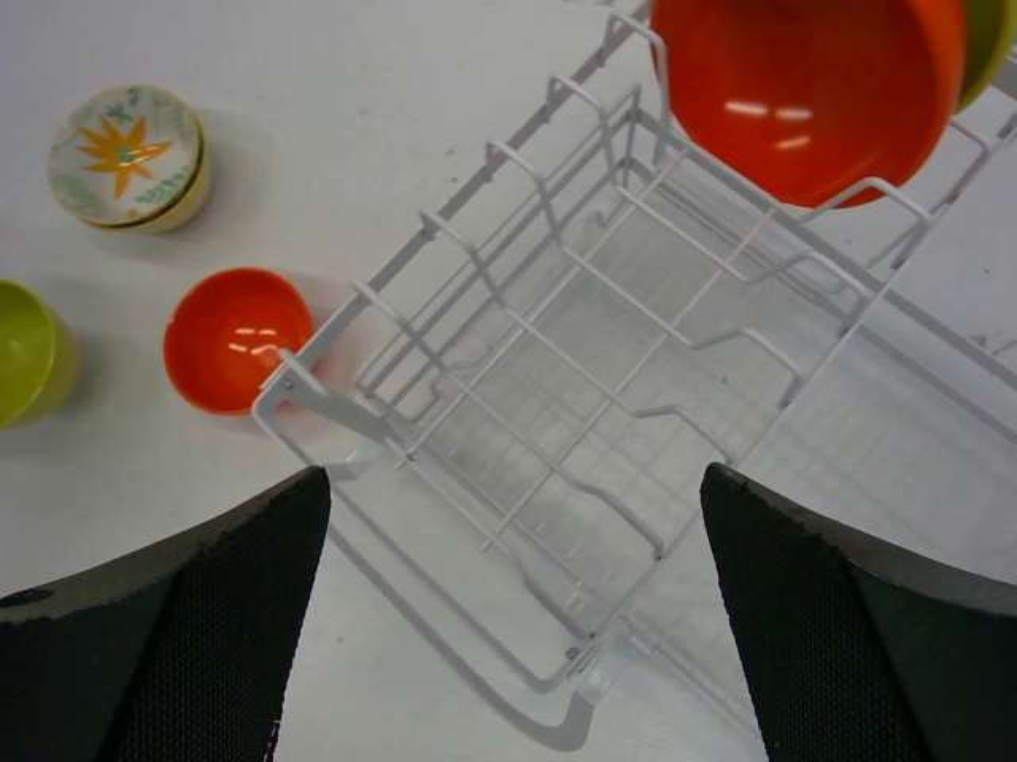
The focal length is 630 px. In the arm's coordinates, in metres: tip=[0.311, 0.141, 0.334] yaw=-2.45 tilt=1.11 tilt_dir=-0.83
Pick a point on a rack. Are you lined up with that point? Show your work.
Rack: at (509, 477)
Where the gripper would land if lowered straight down: (558, 516)
Offset right in the image ~ -0.037 m
Offset up in the image ~ 0.029 m
Image right, in the arm's axes = (cos(yaw), sin(yaw)) = (cos(-2.45), sin(-2.45)) = (-0.770, -0.638)
Image up, in the arm's axes = (-sin(yaw), cos(yaw)) = (0.638, -0.770)
Move = offset right * image right + offset up * image up = -0.037 * (-0.770, -0.638) + 0.029 * (0.638, -0.770) = (0.047, 0.001) m
New position = tip + move = (0.311, 0.141) + (0.047, 0.001) = (0.358, 0.142) m
Length of the move = sqrt(0.047**2 + 0.001**2) = 0.047 m
Lined up (within 0.02 m)? 0.047 >= 0.02, so no
